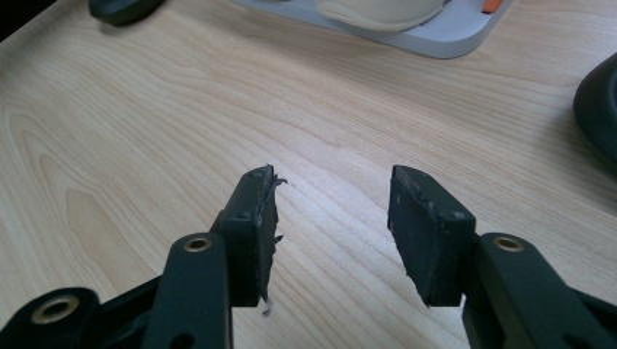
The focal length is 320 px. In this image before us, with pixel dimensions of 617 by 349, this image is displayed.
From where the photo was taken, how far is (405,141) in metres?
0.17

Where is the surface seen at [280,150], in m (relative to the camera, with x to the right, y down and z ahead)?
(-0.017, -0.014, 0.191)

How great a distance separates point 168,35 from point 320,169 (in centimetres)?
22.1

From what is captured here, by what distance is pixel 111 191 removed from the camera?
21.2cm

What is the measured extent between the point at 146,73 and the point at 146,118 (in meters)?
0.06

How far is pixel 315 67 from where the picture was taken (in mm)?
219

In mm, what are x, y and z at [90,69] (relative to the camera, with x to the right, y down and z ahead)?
(-208, -101, 301)

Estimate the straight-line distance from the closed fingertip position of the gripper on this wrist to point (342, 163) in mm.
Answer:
65

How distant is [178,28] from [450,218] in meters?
0.31

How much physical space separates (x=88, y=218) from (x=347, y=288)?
174 millimetres

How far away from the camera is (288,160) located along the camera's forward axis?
18.6 centimetres

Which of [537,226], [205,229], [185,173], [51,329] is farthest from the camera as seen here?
[185,173]

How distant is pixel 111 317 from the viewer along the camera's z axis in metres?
0.06

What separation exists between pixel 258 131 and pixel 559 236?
0.16m

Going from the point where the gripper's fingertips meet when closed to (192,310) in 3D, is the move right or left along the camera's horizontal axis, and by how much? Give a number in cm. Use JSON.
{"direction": "left", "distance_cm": 2.8}

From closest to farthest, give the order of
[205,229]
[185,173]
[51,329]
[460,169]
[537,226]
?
[51,329]
[537,226]
[460,169]
[205,229]
[185,173]

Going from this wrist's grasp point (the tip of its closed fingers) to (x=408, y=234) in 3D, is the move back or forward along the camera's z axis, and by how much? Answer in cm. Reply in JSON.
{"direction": "back", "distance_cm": 2.3}

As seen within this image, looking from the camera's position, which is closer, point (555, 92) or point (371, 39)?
point (555, 92)

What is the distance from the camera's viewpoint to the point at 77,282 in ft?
0.60

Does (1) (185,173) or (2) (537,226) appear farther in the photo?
(1) (185,173)

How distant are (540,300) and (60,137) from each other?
0.32m

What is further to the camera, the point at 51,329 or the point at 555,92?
the point at 555,92

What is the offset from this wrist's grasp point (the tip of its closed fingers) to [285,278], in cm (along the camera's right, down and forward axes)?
(-1.9, 4.3, 3.9)

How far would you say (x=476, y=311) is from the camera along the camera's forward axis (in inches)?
2.67

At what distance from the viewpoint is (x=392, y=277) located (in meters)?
0.14

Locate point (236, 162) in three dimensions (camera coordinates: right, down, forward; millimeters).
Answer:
(-44, -7, 195)

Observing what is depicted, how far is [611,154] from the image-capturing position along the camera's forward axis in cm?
12.2
